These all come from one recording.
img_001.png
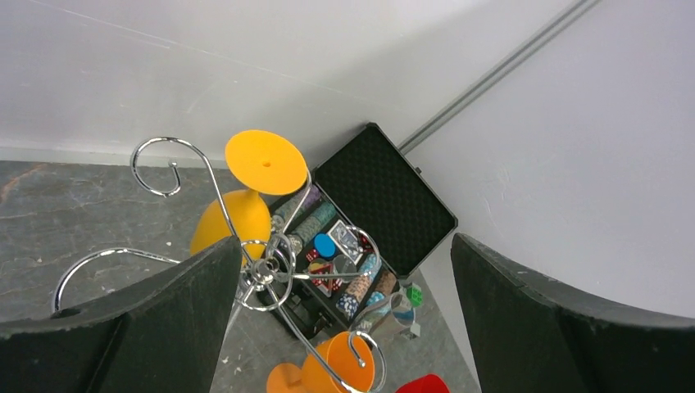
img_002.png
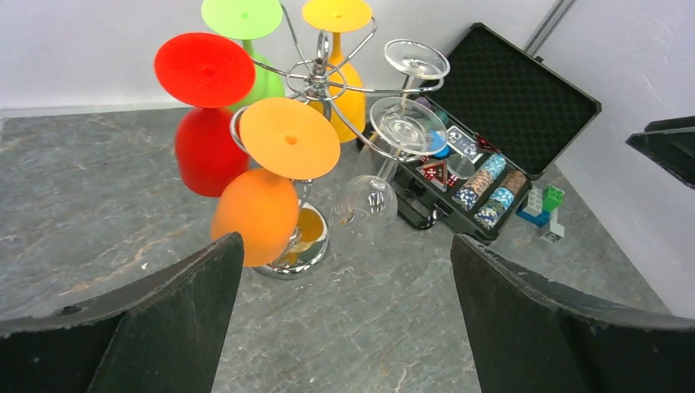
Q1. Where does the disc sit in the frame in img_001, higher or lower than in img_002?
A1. lower

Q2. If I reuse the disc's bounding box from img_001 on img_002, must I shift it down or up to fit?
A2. up

